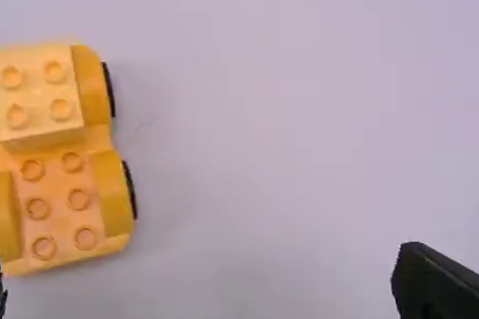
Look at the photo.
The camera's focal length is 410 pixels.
If the end effector travels 10 cm straight along where it's pointed, does it stop short of the yellow car located at (54, 199)? No
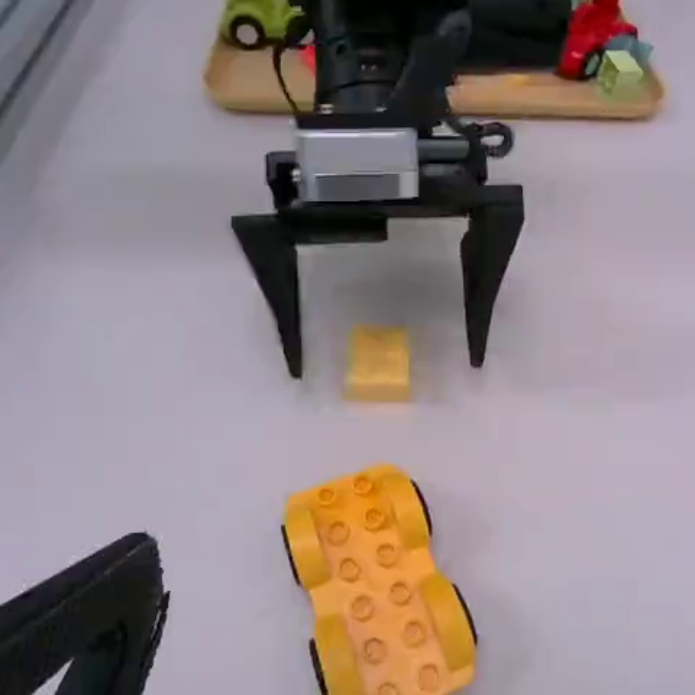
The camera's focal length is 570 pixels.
If the end effector travels 10 cm straight along where it's pointed, does it stop short of the block located at (378, 377)? Yes
